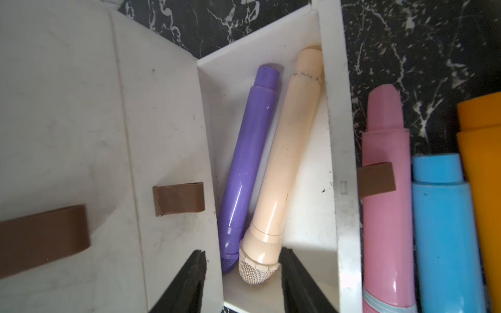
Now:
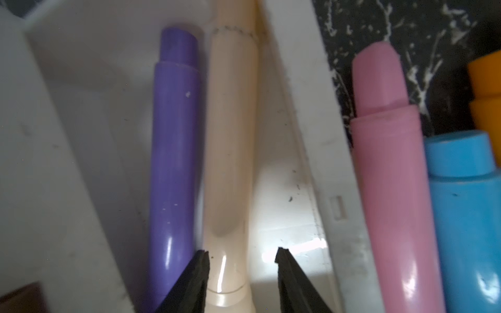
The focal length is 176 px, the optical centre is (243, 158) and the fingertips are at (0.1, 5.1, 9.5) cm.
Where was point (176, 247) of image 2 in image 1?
[241, 199]
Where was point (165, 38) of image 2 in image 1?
[261, 72]
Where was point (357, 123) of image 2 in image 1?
[365, 136]
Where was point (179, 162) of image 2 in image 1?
[253, 147]
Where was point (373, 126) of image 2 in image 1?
[374, 139]
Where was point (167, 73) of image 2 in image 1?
[258, 93]
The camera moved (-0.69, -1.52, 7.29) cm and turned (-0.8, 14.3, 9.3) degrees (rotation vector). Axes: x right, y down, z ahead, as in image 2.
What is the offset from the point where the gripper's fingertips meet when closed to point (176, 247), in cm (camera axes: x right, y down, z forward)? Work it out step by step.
In image 1: (241, 199)
Lens distortion: small
Corrected for the turn = (241, 199) rotated by (0.8, -14.3, -9.3) degrees = (203, 201)
Parallax in y = 201 - 247 = -46 px
Pixels from centre = 201 - 158 = 43 px
Depth = (focal length * move down - pixels from centre * move ahead) / parallax = (176 * (-1.52) - 43 * 7.29) / (-46) = (-267.52 - 313.47) / (-46) = -580.99 / (-46) = 12.6 cm
Right of the camera: about -4.8 cm
Down from the camera: about 5.9 cm
From the fingertips = (right, down, depth) - fingertips = (-4.8, 5.9, 12.6) - (0.1, 5.1, 9.5) = (-4.9, 0.8, 3.1) cm
Would closing now pinch that exact spot? no
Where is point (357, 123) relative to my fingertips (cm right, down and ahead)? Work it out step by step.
In image 1: (365, 136)
Lens distortion: small
Corrected for the turn = (365, 136) rotated by (0.8, -14.3, -9.3) degrees = (304, 122)
Parallax in x = 304 - 357 = -53 px
Pixels from centre = 304 - 243 = 61 px
Depth = (focal length * move right - pixels from centre * move ahead) / parallax = (176 * (-0.69) - 61 * 7.29) / (-53) = (-121.44 - 444.69) / (-53) = -566.13 / (-53) = 10.7 cm
Right of the camera = (x - centre x) * depth / focal length = (357 - 243) * 10.7 / 176 = 6.9 cm
Down from the camera = (y - centre y) * depth / focal length = (123 - 158) * 10.7 / 176 = -2.1 cm
From the fingertips = (right, down, depth) - fingertips = (6.9, -2.1, 10.7) - (0.1, 5.1, 9.5) = (6.8, -7.2, 1.2) cm
Would closing now pinch that exact spot? no
